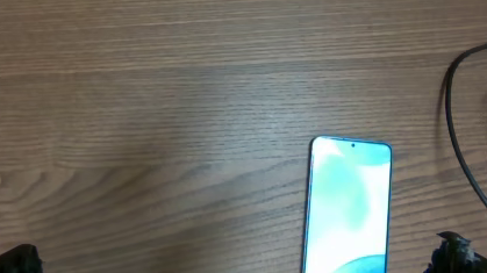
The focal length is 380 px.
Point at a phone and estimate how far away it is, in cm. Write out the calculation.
Position in the image: (346, 223)
Opposite edges: (306, 225), (387, 230)
Apparent size = √((387 - 306)² + (230 - 225)²) = 81 px
Actual size ≈ 7.5 cm
Depth = focal length · actual size / apparent size = 380 · 7.5 / 81 = 35.2 cm
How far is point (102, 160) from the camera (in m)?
0.34
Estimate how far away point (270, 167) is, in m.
0.35
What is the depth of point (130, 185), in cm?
34.4
